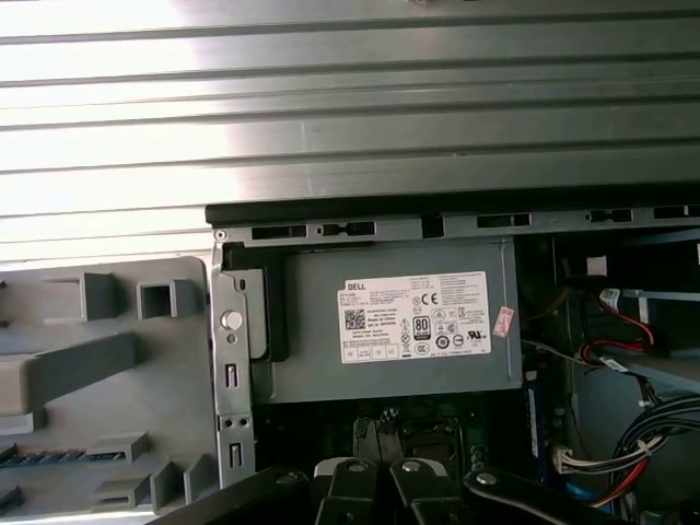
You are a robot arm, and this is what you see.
The spot at [127, 338] to the spot at [161, 106], how far (mm)? Digits only. 205
Is it more than 900 mm from the camera to the spot at [140, 92]? True or false? false
Could you work out the distance between the spot at [622, 23] and the spot at [140, 92] (mm)? Digits only. 442
Give the depth of the spot at [238, 329] relative to the camera. (Unit: mm) Digits only. 208
Check whether the distance from the camera to the spot at [127, 338] is below 200 mm. True or false? false
Check whether the distance from the camera to the spot at [450, 448] exceeds 610 mm. True or false? false
Can you tell how far the spot at [161, 106] is from the camera (mm)? Digits only. 383
How far back from the lens is the spot at [494, 415] (mm)? Digits only. 363
